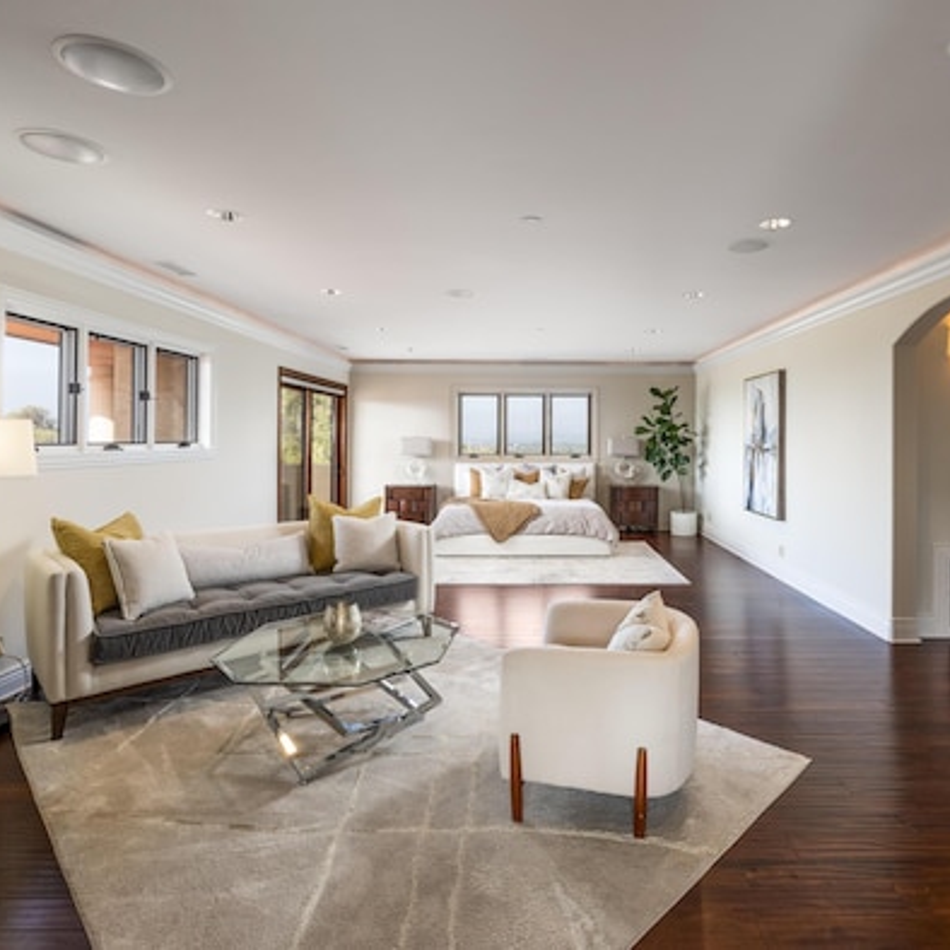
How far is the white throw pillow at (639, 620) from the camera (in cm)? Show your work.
Endpoints: (609, 639), (671, 639)
Physical span ~ 23.4 cm
Span in pixels = 671 - 609 = 62 px
Focal length ~ 660 px
Distance = focal length * physical span / span in pixels = 660 * 23.4 / 62 = 249.1 cm
